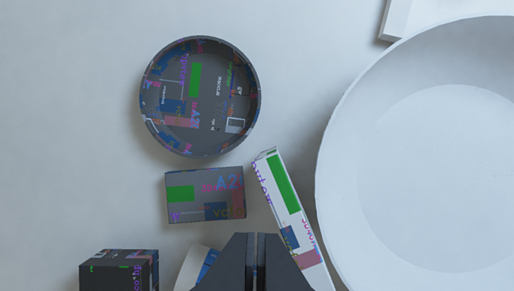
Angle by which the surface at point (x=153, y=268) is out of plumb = 0°
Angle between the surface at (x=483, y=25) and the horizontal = 74°
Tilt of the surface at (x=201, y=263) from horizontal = 48°
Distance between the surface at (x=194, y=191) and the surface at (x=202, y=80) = 4 in
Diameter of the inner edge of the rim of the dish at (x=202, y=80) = 4 in
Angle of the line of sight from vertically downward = 4°
